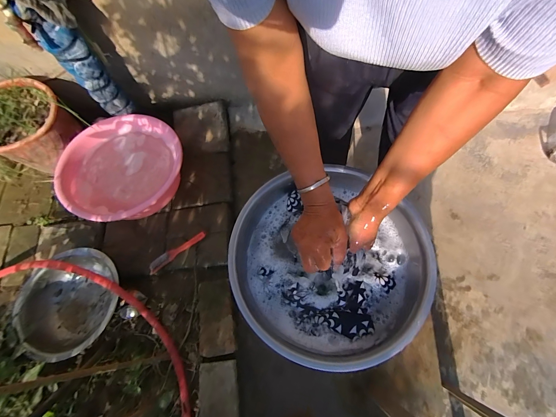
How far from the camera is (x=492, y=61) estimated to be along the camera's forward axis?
25.2 cm

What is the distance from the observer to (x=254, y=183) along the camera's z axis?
1144 mm

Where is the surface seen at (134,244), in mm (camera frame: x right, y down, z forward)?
(-556, 139, 1058)

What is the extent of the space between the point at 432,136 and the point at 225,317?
2.621ft

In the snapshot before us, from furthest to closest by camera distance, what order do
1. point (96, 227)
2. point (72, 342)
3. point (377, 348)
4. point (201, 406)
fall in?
point (96, 227) → point (72, 342) → point (201, 406) → point (377, 348)

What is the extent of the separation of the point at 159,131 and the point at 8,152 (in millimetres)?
497

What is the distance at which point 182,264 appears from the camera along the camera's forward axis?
3.253 ft

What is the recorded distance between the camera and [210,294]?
91.5 centimetres

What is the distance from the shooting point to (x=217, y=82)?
1136 millimetres

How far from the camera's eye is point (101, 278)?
35.31 inches

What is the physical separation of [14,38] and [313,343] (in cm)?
131.9

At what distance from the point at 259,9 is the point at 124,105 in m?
1.014

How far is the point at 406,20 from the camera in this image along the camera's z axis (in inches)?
8.63

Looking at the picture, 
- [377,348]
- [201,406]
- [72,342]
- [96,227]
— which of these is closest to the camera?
[377,348]

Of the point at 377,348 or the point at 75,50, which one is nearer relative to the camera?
the point at 377,348

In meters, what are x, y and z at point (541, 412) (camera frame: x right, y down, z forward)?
(0.773, 0.597, 0.779)

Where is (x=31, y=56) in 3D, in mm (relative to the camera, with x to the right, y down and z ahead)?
(-874, -539, 963)

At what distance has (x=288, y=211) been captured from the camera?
1.863 feet

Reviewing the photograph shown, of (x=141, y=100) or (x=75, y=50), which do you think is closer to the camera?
(x=75, y=50)

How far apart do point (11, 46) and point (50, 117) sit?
0.840 feet

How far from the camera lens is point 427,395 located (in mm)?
828

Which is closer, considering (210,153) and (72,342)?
(72,342)

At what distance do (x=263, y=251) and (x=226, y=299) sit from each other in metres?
0.446
